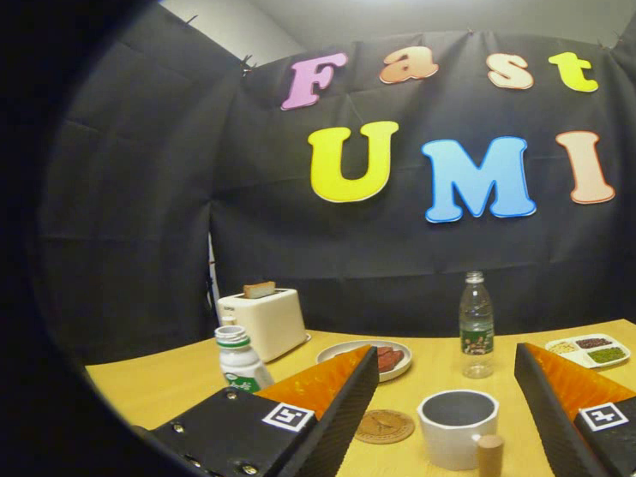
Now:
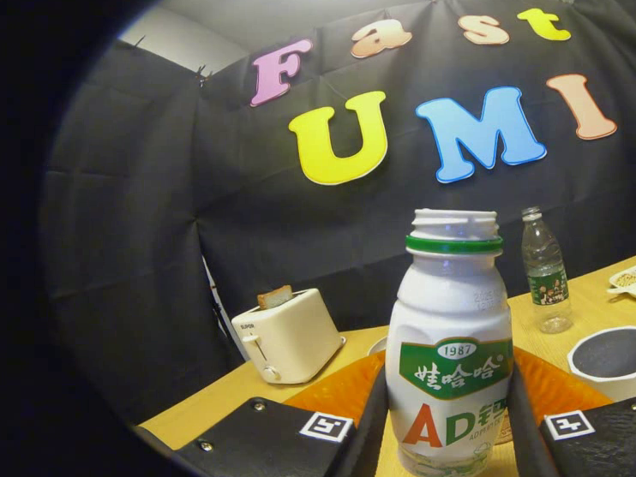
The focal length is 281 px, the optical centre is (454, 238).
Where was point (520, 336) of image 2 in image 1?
[444, 374]
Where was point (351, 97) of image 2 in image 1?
[367, 122]
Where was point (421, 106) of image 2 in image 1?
[428, 144]
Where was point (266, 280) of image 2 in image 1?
[258, 269]
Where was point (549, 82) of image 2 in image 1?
[558, 137]
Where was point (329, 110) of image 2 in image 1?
[346, 130]
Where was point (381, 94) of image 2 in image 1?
[394, 125]
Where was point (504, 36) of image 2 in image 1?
[528, 81]
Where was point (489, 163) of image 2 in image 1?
[477, 211]
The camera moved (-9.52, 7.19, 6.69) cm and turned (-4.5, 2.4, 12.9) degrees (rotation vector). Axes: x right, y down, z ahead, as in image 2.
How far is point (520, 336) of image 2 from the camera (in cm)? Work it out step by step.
In image 1: (444, 374)
Lens distortion: too large to triangulate
Estimated depth ≈ 43.3 cm
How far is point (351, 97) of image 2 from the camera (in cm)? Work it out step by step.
In image 1: (367, 122)
Lens distortion: too large to triangulate
Estimated depth ≈ 72.5 cm
